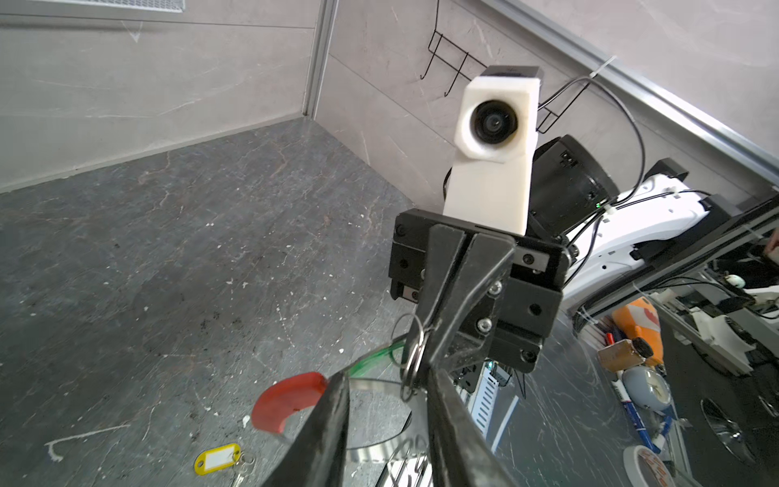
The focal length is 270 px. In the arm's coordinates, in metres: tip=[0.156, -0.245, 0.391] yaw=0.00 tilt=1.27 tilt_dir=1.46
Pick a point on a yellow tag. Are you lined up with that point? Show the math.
Yellow tag: pixel (217, 457)
Where the gripper would land if lowered vertically: below the image
Offset right in the image ≈ -0.084 m
Offset up in the image ≈ 0.024 m
Image right, in the arm's axes = (cos(yaw), sin(yaw)) = (cos(0.00), sin(0.00)) = (1.000, 0.000)
Image up, in the arm's axes = (-sin(yaw), cos(yaw)) = (0.000, 1.000)
Move = offset right × image right + offset up × image up = -0.084 × (1.000, 0.000) + 0.024 × (0.000, 1.000) = (-0.084, 0.024) m
New position = tip + move = (0.156, -0.245) + (-0.084, 0.024) = (0.072, -0.221) m
Length of the move = √((-0.084)² + 0.024²) = 0.087 m
Lined up (within 0.02 m)? 0.087 ≥ 0.02, so no
